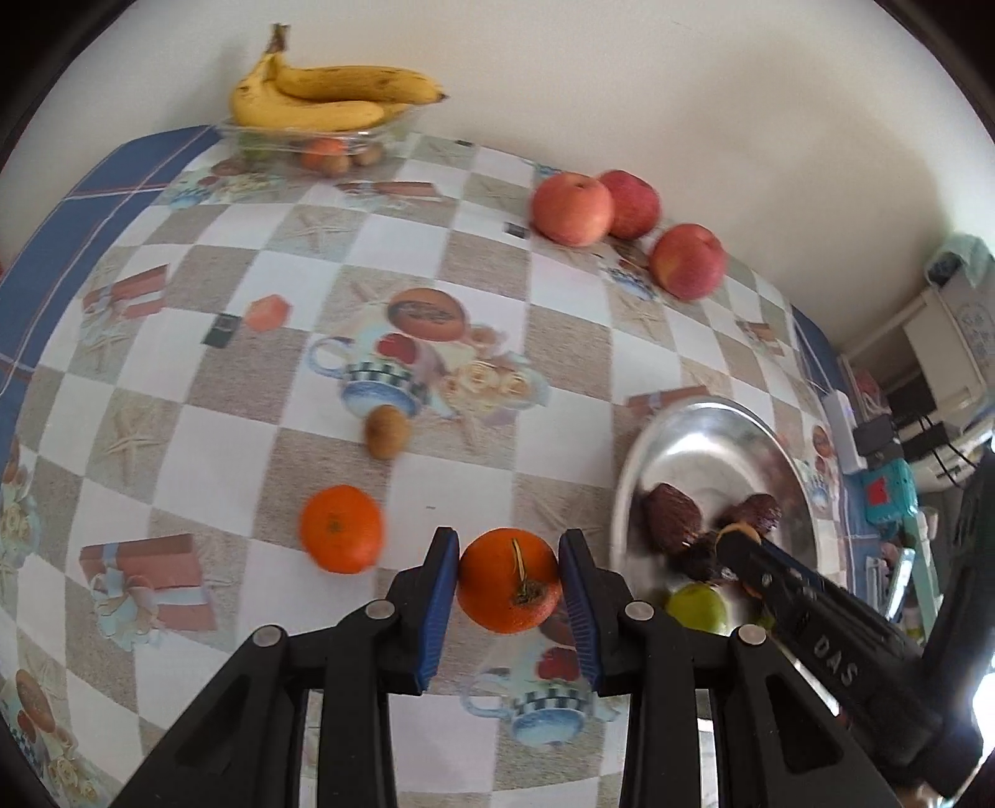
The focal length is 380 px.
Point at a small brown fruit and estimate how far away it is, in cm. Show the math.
Location: (388, 430)
Edges: (387, 404), (387, 459)
Apparent span = 459 − 404 = 55 px
Actual span ≈ 2.7 cm
Distance from the camera = focal length × actual span ÷ apparent span = 380 × 2.7 ÷ 55 = 18.7 cm
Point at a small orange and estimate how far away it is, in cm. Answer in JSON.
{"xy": [340, 520], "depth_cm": 14.5}
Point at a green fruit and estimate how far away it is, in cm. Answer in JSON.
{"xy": [696, 607], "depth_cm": 18.5}
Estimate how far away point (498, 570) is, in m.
0.10
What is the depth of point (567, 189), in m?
0.26
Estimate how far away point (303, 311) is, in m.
0.20
